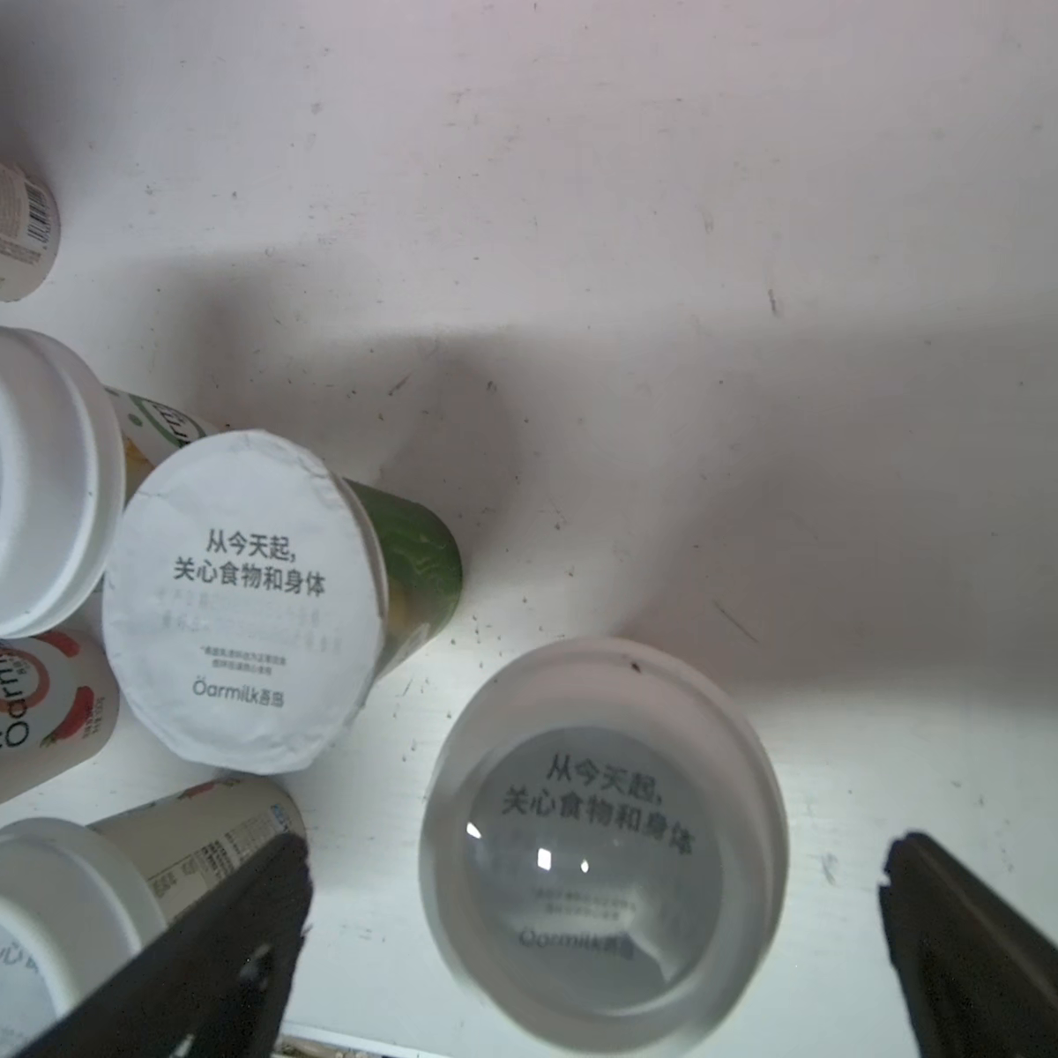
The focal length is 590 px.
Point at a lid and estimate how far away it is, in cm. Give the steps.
Location: (242, 582)
Opposite edges: (212, 764), (279, 438)
Apparent size = √((279 − 212)² + (764 − 438)²) = 333 px
True size ≈ 6.9 cm
Distance from the camera = focal length × true size / apparent size = 590 × 6.9 / 333 = 12.2 cm
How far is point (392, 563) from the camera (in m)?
0.142
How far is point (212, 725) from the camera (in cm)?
13.1
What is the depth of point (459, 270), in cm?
19.1
